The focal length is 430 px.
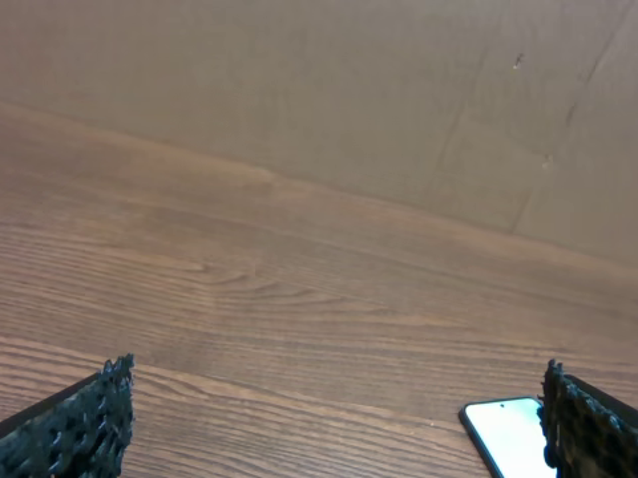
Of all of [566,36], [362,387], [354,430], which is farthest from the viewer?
[566,36]

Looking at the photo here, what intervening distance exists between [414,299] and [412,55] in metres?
0.32

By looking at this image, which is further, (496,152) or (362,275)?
(496,152)

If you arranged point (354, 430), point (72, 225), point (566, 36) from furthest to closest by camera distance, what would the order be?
point (566, 36)
point (72, 225)
point (354, 430)

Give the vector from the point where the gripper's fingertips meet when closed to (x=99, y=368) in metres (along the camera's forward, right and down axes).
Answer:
(0.189, -0.146, 0.050)

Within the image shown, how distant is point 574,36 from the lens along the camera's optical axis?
0.52 meters

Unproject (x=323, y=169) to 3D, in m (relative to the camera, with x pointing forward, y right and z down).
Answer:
(0.619, 0.007, -0.099)

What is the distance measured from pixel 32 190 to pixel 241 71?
0.28 m

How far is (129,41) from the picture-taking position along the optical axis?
55.9cm

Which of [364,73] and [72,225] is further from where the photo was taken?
[364,73]

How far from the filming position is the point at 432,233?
1.885ft

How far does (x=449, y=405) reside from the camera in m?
0.33

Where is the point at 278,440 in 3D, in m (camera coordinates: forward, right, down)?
(0.269, -0.025, 0.125)

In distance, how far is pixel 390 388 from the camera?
325mm

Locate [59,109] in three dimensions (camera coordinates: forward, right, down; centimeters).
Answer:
(60.3, -35.3, -17.6)

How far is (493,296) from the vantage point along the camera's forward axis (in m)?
0.47

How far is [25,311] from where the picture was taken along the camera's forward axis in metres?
0.31

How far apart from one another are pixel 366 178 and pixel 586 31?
1.094 ft

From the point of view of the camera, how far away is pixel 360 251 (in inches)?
19.21

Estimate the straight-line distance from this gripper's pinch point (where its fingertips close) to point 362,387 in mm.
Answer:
240

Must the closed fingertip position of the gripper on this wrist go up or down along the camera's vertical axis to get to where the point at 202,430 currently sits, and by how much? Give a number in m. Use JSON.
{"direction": "down", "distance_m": 0.082}

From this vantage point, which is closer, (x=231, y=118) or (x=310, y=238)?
(x=310, y=238)

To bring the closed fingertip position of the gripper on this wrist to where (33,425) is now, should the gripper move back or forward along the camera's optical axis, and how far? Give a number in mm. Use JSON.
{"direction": "back", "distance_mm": 27}

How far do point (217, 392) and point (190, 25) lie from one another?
0.46m

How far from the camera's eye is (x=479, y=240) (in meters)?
0.59

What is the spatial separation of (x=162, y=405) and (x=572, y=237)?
24.42 inches

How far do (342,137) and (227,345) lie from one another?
364mm
